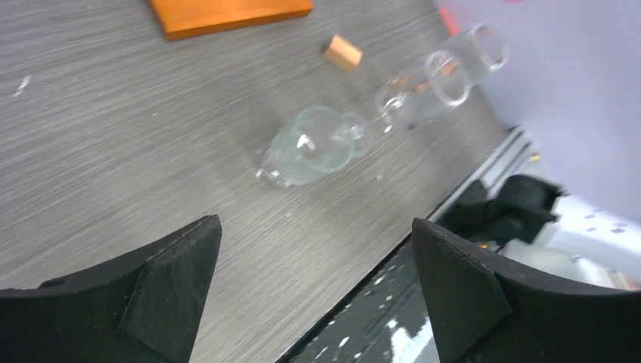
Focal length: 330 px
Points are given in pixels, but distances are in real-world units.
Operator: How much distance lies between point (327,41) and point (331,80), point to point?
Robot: 0.064 metres
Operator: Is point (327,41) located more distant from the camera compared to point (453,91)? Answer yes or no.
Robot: Yes
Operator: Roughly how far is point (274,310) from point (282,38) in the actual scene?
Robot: 0.361 metres
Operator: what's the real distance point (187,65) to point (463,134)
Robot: 0.484 metres
